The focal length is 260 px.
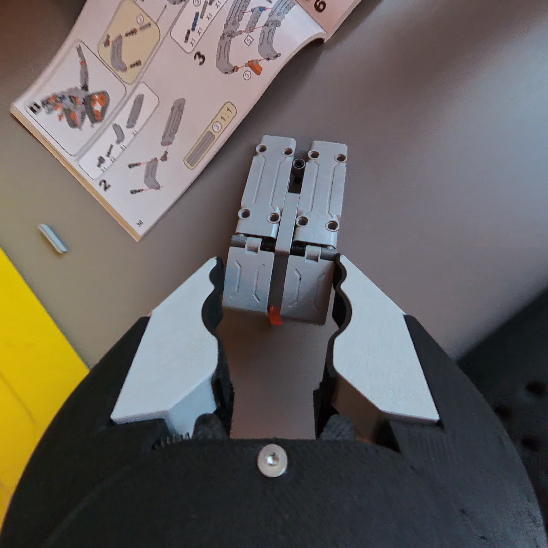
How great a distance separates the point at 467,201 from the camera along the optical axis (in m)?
0.161

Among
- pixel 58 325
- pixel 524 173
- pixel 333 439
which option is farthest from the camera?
pixel 58 325

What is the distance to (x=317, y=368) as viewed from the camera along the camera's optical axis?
0.173 m

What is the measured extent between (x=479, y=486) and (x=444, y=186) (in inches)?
6.49

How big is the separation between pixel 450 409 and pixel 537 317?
143 mm

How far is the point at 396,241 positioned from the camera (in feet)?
0.544

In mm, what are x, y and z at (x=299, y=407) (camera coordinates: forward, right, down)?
(174, 18, 92)

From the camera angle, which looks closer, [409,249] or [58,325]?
[409,249]

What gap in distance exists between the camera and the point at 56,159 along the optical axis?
185 mm

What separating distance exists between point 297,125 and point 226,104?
0.046m

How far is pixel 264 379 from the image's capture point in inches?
6.95

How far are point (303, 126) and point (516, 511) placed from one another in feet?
0.618

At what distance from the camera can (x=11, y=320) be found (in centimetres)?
16.1

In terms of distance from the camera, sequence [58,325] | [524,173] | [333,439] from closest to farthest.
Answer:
[333,439] < [524,173] < [58,325]

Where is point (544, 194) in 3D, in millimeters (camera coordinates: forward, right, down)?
(156, 168, -48)

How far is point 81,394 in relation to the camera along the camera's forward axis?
0.067 meters

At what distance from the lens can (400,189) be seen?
0.541ft

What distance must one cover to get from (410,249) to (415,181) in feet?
0.141

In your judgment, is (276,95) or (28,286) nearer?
(276,95)

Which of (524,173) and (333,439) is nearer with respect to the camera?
(333,439)

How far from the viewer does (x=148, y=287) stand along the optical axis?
183 mm

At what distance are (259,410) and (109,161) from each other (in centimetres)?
20.0

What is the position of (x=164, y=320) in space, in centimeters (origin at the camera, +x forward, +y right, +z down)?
(9.0, -3.8, 1.6)
